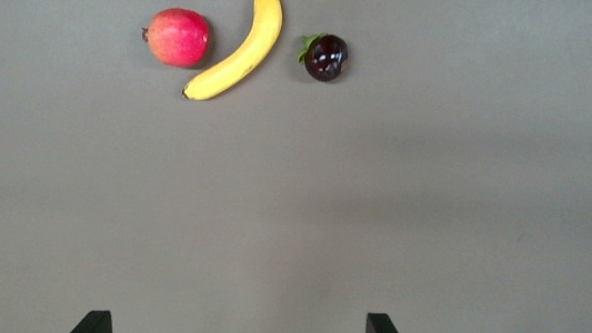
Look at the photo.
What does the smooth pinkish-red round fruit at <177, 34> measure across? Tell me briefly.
About 0.088 m across.

